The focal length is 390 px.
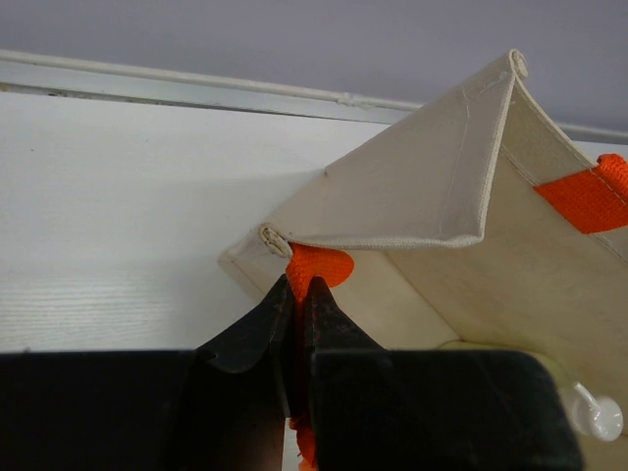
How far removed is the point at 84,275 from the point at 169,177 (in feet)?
0.353

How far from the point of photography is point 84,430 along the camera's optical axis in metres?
0.030

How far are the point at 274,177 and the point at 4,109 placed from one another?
0.744 feet

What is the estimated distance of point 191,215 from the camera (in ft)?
1.131

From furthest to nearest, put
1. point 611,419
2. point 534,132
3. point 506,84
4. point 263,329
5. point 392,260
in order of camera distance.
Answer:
point 392,260
point 611,419
point 534,132
point 506,84
point 263,329

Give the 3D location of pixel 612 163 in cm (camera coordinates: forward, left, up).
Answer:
(16.1, -12.6, 3.3)

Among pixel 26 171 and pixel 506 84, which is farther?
pixel 26 171

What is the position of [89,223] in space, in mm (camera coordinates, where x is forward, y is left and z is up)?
(316, 189, 15)

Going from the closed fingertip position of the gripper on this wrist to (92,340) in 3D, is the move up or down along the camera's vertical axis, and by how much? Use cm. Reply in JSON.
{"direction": "down", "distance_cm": 6.4}

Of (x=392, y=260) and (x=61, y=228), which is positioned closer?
(x=61, y=228)

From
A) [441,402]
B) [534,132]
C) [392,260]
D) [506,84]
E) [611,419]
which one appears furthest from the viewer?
[392,260]

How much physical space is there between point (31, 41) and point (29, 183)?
119 millimetres

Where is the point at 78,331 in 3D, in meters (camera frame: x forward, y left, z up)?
(0.303, 0.190, -0.072)

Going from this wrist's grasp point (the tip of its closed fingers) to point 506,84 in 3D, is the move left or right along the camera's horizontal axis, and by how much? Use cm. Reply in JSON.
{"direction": "right", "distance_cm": 7.7}

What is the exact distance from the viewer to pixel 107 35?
317 mm

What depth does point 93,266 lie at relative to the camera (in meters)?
0.313

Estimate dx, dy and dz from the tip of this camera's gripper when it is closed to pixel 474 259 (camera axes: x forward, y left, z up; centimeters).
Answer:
(13.6, -12.3, 0.2)

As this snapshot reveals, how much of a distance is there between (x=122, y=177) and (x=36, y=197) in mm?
66

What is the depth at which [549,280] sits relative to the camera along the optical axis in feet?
0.827

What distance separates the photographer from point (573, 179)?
0.178 metres

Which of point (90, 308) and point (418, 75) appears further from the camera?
point (418, 75)

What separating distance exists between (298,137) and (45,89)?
22.6 centimetres

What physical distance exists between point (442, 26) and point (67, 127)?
1.100ft

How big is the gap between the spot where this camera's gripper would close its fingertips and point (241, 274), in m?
0.209

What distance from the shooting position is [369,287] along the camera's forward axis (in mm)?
374

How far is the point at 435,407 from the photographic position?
0.100 ft

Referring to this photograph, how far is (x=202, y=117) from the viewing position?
362 mm
